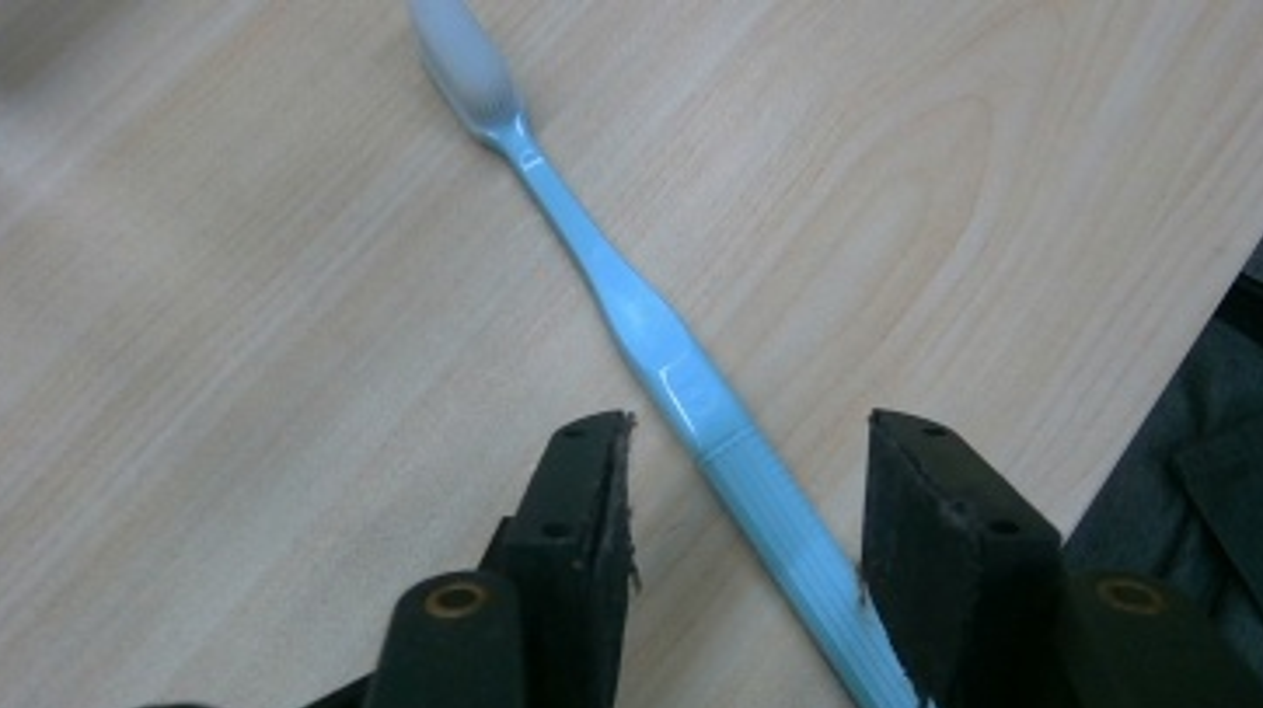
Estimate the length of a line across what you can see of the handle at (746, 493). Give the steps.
Actual span ~ 1.2 cm
Endpoints: (726, 507), (784, 468)
Span in pixels = sqrt((784 - 726)**2 + (507 - 468)**2) = 70 px
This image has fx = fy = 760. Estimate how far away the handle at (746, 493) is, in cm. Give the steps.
Depth = focal length * actual span / span in pixels = 760 * 1.2 / 70 = 13.0 cm
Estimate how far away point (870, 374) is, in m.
0.14
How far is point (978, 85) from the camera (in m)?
0.15
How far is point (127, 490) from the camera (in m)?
0.13
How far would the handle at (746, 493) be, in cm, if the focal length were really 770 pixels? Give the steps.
Depth = focal length * actual span / span in pixels = 770 * 1.2 / 70 = 13.2 cm
